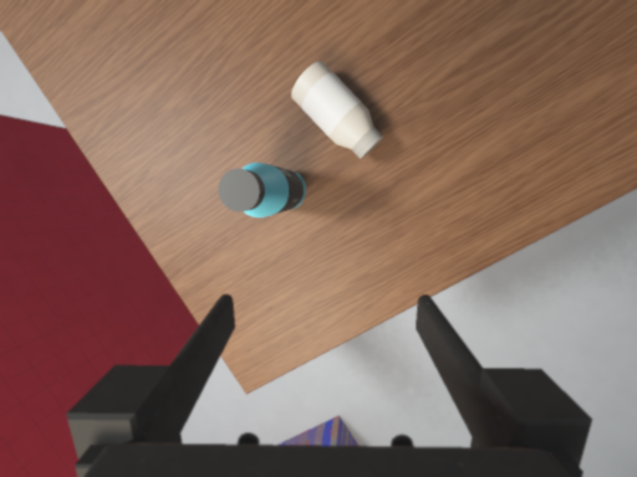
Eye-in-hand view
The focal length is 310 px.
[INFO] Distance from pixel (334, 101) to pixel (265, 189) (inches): 4.6
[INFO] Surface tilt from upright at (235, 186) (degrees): 90
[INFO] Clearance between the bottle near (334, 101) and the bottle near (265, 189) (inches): 2.0
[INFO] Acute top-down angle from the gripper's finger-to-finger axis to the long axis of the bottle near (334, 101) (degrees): 46
